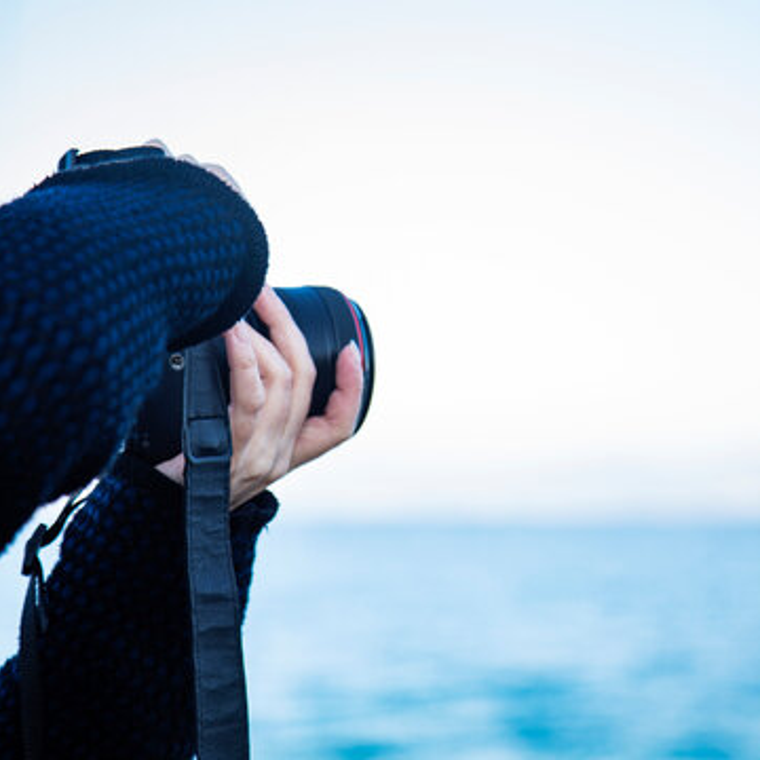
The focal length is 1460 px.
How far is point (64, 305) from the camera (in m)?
0.59
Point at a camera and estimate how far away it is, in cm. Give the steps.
Location: (321, 340)
Edge pixels: (125, 442), (364, 317)
Apparent size = √((364 − 125)² + (442 − 317)²) = 270 px
Actual size ≈ 17.0 cm
Distance = focal length × actual size ÷ apparent size = 1460 × 17.0 ÷ 270 = 91.9 cm
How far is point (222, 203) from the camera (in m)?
0.69
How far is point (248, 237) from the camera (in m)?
0.69
